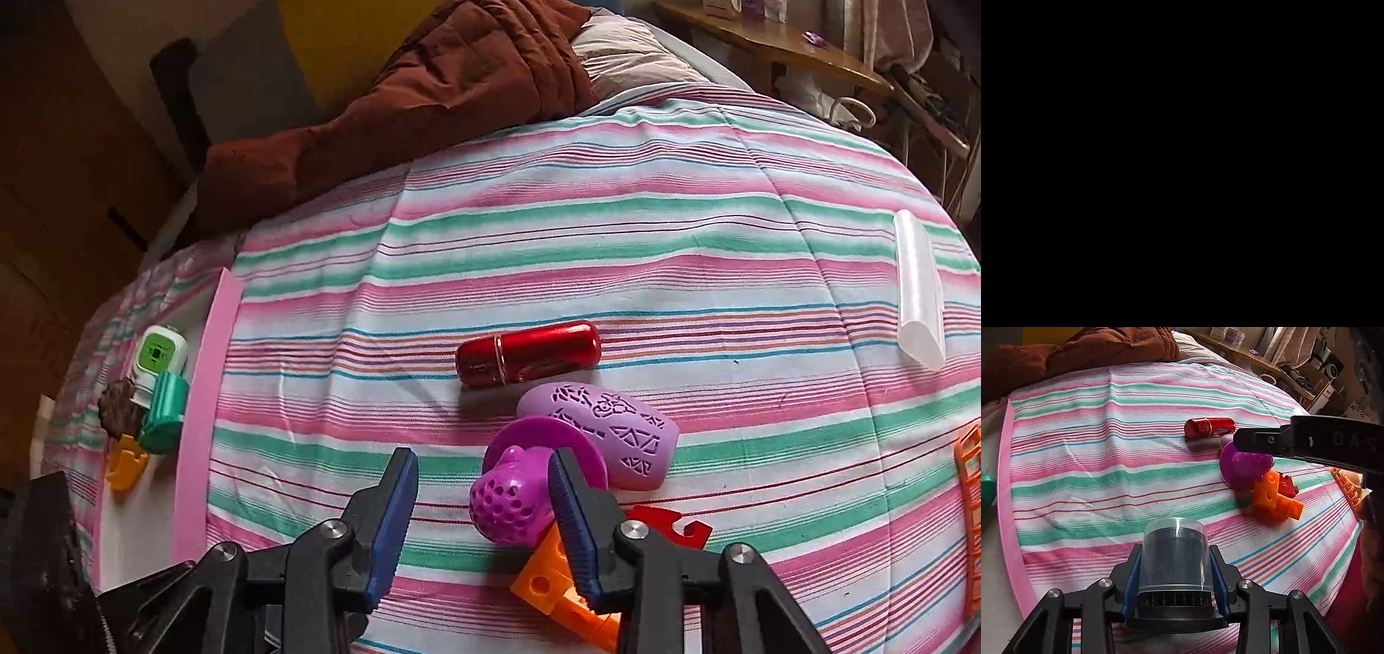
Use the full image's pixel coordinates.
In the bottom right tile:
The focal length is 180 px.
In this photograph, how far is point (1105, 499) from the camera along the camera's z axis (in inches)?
5.33

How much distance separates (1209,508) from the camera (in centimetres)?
16.0

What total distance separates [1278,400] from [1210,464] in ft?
1.391

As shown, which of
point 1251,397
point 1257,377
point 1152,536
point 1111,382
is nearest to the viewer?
point 1152,536

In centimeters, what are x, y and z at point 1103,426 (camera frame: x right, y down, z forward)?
(-8.8, -7.5, 18.1)

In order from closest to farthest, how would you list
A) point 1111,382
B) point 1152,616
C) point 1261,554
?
point 1152,616
point 1261,554
point 1111,382

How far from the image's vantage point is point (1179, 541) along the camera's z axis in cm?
9.0

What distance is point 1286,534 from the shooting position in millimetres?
168

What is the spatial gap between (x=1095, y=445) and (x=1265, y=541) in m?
0.195

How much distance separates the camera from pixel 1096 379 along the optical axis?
23.7cm

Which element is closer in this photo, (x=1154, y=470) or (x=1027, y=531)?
(x=1027, y=531)

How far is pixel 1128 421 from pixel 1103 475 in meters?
0.084

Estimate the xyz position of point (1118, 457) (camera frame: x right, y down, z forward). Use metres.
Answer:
(-0.060, -0.032, 0.160)

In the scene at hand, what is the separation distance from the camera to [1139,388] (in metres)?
0.243

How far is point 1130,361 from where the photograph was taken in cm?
29.6

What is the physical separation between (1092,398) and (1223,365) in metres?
0.427

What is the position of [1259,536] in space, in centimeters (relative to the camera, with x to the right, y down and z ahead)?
(7.4, 4.3, 15.7)

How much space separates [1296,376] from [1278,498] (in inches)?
65.06

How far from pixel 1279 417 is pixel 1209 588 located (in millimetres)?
402

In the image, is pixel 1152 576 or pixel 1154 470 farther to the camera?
pixel 1154 470

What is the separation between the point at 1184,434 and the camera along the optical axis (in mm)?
209

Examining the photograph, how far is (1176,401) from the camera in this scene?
0.248m
